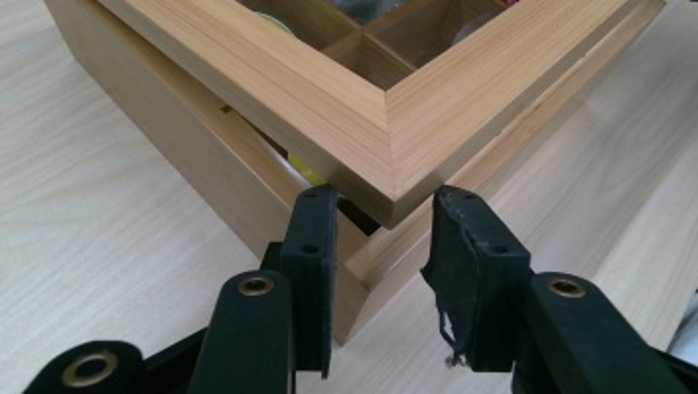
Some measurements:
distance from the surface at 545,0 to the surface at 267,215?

11 cm.

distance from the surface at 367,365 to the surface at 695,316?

21 cm.

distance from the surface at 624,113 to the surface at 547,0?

20 cm.

